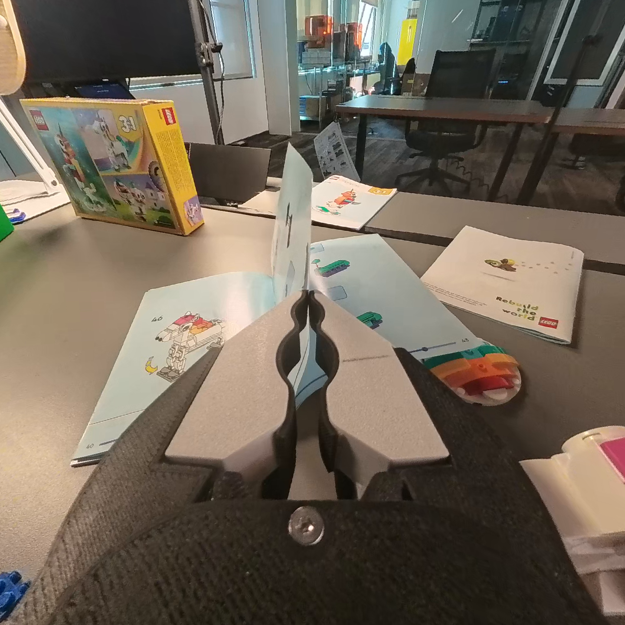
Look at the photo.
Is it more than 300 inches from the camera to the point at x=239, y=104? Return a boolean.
false
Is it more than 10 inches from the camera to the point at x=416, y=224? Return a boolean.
true
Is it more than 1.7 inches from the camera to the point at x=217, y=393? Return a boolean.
true
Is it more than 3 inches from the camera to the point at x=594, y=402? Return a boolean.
true
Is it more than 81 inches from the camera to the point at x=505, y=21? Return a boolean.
true
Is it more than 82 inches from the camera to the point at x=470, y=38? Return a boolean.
true
